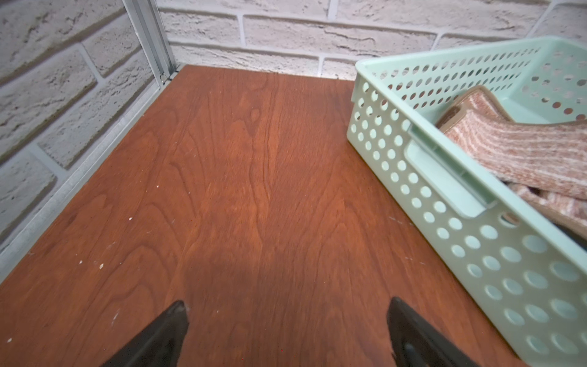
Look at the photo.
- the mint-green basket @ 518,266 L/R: Right
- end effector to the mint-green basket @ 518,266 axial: 2.3cm
